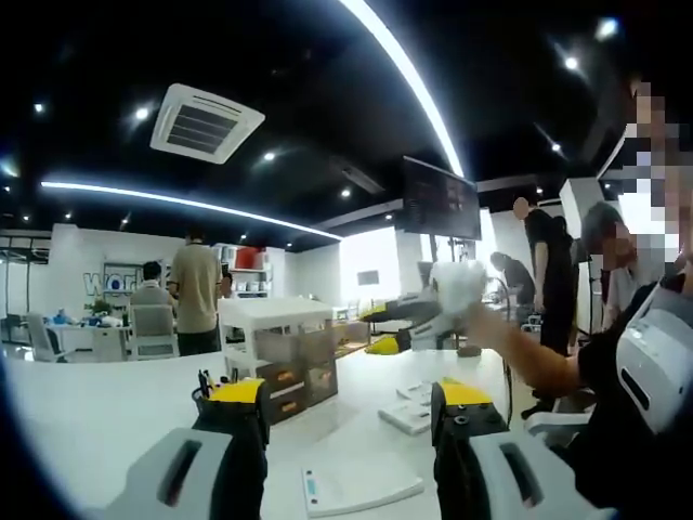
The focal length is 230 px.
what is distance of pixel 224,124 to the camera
Its depth is about 1.405 m.
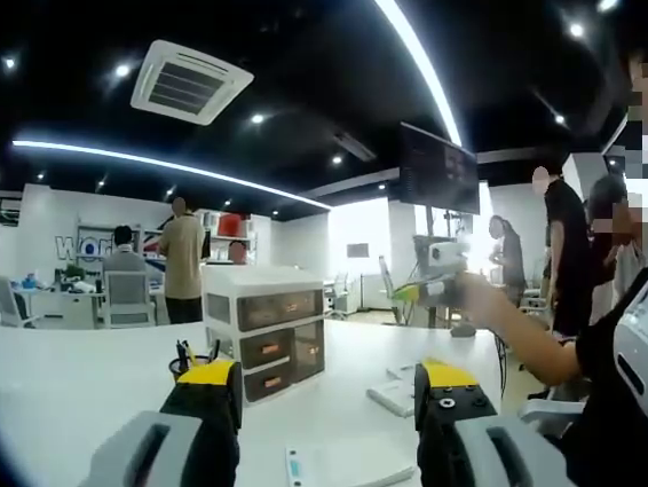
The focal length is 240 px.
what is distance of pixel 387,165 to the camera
Its depth is about 4.275 m.
